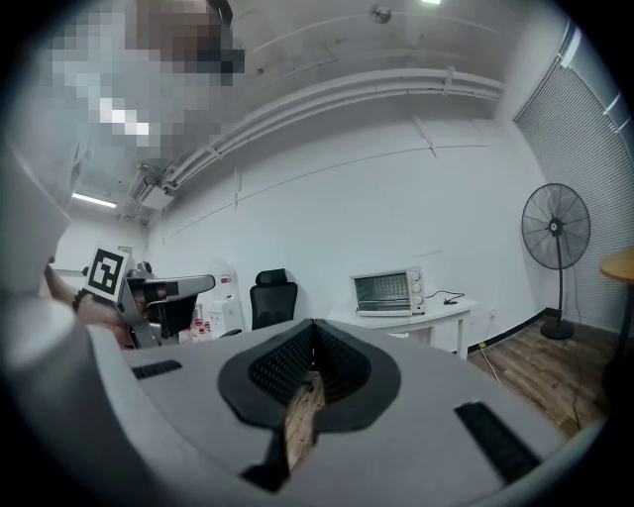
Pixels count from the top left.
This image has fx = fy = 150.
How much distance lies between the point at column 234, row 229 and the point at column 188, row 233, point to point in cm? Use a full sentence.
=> From the point at column 234, row 229 to the point at column 188, row 233 it is 126.5 centimetres.
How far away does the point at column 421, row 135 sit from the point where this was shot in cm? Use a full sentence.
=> The photo places the point at column 421, row 135 at a depth of 122.4 centimetres.
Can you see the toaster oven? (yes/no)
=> yes
